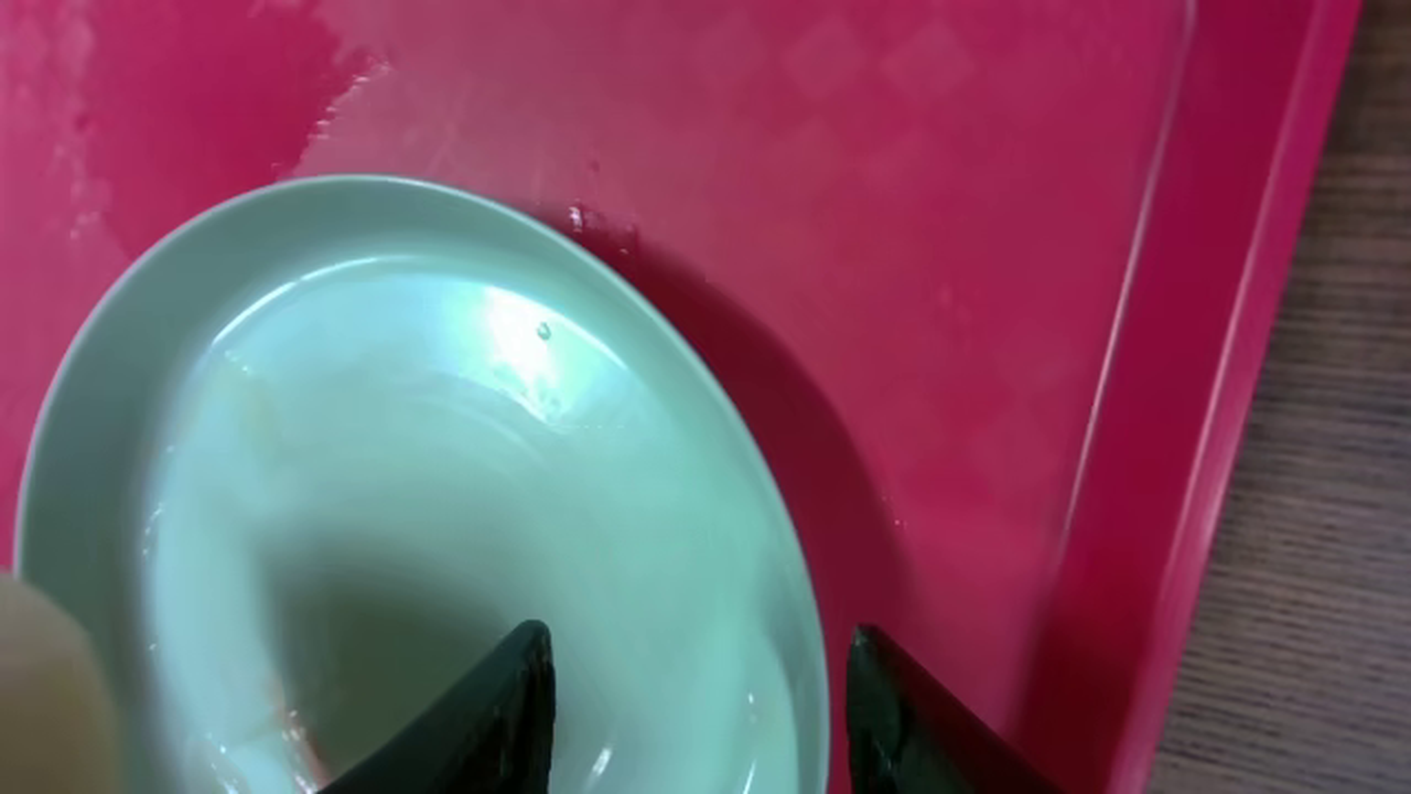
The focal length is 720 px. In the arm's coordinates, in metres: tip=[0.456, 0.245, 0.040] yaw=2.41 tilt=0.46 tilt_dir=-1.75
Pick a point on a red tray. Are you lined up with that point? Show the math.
Red tray: at (942, 201)
Spot straight below the gripper: (748, 581)
Offset right in the image ~ 0.032 m
Offset up in the image ~ 0.068 m
Image right, in the arm's axes = (cos(yaw), sin(yaw)) = (cos(2.41), sin(2.41)) = (-0.744, 0.668)
Image up, in the arm's axes = (-sin(yaw), cos(yaw)) = (-0.668, -0.744)
Move = offset right * image right + offset up * image up = 0.032 * (-0.744, 0.668) + 0.068 * (-0.668, -0.744) = (-0.069, -0.029) m
New position = tip + move = (0.456, 0.245) + (-0.069, -0.029) = (0.387, 0.216) m
Distance to move = sqrt((-0.069)**2 + (-0.029)**2) = 0.075 m
Lined up (within 0.02 m)? 0.075 >= 0.02, so no
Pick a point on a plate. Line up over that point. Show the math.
Plate: at (393, 444)
Spot straight below the gripper: (748, 581)
Offset right in the image ~ -0.077 m
Offset up in the image ~ 0.022 m
Image right, in the arm's axes = (cos(yaw), sin(yaw)) = (cos(2.41), sin(2.41)) = (-0.744, 0.668)
Image up, in the arm's axes = (-sin(yaw), cos(yaw)) = (-0.668, -0.744)
Move = offset right * image right + offset up * image up = -0.077 * (-0.744, 0.668) + 0.022 * (-0.668, -0.744) = (0.043, -0.068) m
New position = tip + move = (0.456, 0.245) + (0.043, -0.068) = (0.499, 0.177) m
Distance to move = sqrt(0.043**2 + (-0.068)**2) = 0.080 m
Lined up to begin with (within 0.02 m)? 0.080 >= 0.02, so no
